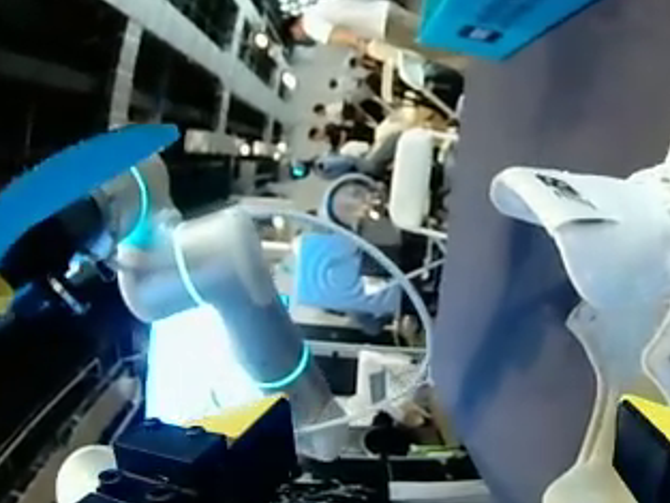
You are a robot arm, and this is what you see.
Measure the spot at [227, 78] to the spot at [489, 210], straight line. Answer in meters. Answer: 7.623
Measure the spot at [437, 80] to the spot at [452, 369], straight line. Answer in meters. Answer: 1.934
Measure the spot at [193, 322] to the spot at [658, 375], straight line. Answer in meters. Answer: 2.004
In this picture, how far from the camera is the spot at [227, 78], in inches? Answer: 289.8
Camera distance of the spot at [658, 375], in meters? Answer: 0.130
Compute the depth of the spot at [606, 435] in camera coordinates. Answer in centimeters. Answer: 19.3
